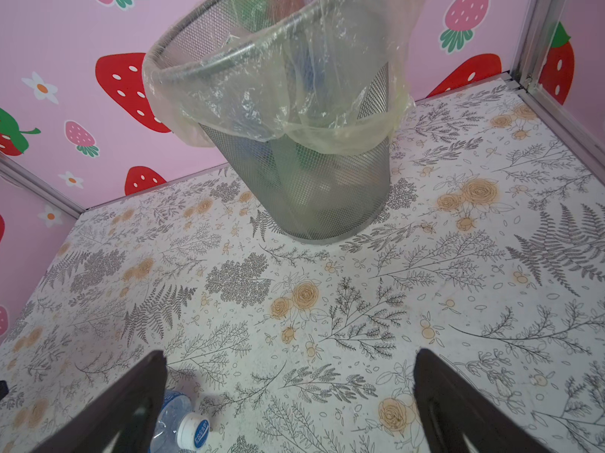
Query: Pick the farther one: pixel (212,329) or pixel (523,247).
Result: Pixel (212,329)
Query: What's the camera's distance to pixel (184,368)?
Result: Approx. 37.2 cm
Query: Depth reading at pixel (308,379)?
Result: Approx. 31.2 cm
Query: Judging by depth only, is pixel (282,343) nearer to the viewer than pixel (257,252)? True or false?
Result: True
